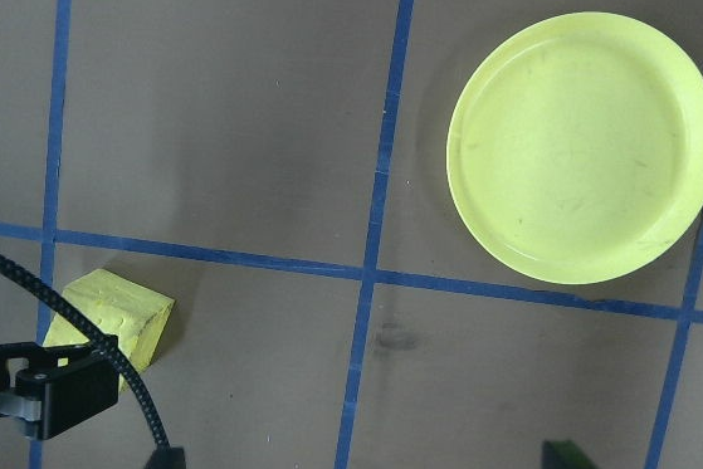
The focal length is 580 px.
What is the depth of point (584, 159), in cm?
41.9
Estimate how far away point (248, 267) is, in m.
0.44
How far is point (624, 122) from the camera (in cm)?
41.3
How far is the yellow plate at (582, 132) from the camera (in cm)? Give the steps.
Real size: about 18.8 cm
Edges: (581, 13), (581, 282)
Size in the image = 282 - 13 = 269 px
Depth = focal length * real size / size in the image = 580 * 18.8 / 269 = 40.5 cm
